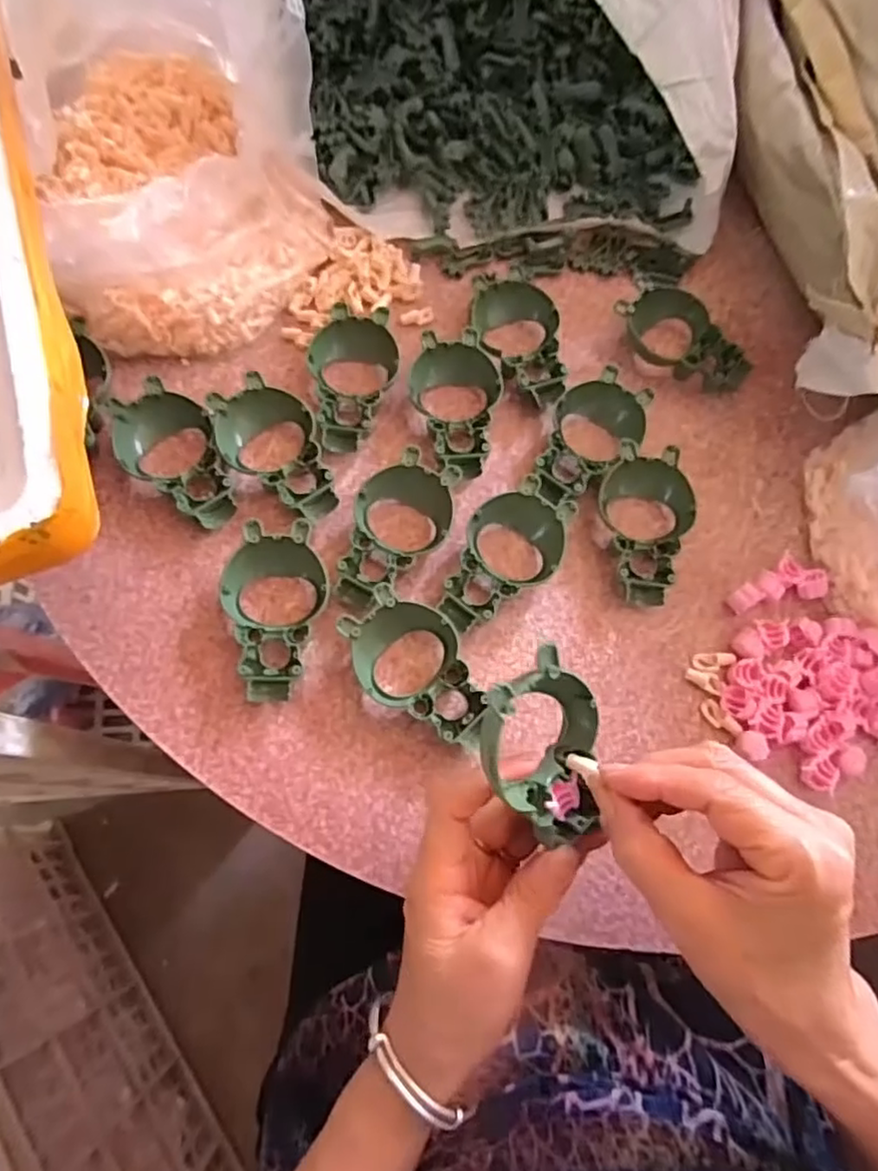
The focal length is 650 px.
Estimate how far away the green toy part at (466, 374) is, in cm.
42.5
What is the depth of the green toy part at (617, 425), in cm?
42.6
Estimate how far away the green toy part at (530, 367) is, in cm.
44.5
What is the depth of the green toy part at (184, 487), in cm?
40.3
